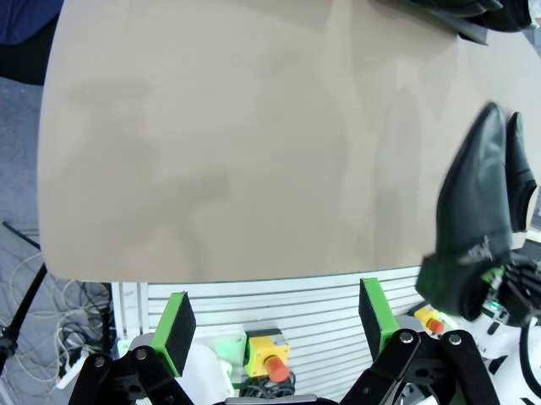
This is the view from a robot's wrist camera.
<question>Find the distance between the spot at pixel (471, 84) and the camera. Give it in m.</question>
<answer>It's about 0.443 metres away.</answer>
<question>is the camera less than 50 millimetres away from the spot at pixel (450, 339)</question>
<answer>no</answer>
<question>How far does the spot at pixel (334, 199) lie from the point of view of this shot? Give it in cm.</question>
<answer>Estimated at 38.4 centimetres.</answer>
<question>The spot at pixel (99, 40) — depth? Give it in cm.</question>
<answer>About 22.7 centimetres from the camera.</answer>
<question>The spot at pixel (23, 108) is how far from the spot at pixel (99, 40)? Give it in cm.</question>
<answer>About 104.4 centimetres apart.</answer>
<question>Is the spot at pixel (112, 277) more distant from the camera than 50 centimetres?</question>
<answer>no</answer>
